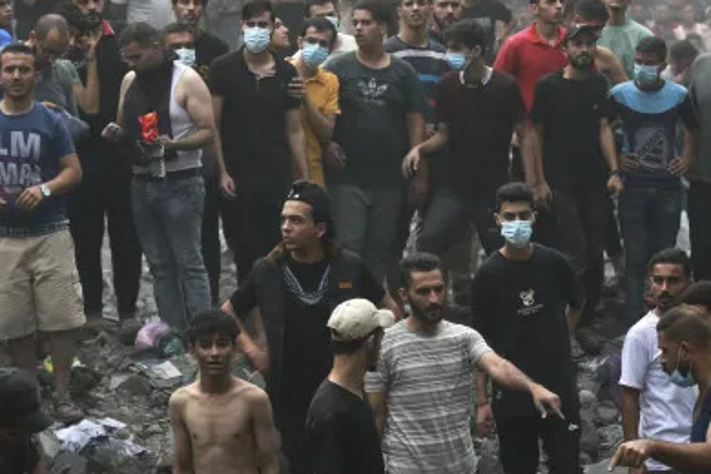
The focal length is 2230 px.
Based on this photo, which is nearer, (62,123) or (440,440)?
(440,440)

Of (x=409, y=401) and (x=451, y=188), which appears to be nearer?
(x=409, y=401)

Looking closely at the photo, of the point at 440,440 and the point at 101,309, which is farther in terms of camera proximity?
the point at 101,309

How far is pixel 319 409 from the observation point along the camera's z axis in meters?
8.92

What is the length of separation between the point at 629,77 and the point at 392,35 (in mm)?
1768

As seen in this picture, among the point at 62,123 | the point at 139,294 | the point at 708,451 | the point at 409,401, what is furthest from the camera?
the point at 139,294

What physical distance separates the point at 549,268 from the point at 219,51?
4023mm

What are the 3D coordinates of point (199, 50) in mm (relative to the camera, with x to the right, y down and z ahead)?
(-975, -1169, 13961)

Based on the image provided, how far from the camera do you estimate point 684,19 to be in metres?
26.4

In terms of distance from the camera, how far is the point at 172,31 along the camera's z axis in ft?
44.9

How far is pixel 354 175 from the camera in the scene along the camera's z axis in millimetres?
13601

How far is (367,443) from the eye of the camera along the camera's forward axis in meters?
8.95

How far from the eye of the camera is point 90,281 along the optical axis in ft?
47.0

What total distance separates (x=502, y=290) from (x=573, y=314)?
84cm

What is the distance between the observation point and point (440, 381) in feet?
31.6

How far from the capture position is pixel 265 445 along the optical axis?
9.00 meters

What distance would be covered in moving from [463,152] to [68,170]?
2637 mm

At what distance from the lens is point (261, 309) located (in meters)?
10.3

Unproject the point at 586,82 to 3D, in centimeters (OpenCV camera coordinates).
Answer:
(144, -96, 1390)

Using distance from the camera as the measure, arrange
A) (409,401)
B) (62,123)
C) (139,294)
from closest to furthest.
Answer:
(409,401)
(62,123)
(139,294)

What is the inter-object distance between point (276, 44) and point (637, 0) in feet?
54.2

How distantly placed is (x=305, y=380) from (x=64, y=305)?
2.43 metres

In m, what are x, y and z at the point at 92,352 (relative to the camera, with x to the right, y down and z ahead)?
(-1.63, 0.72, 13.83)
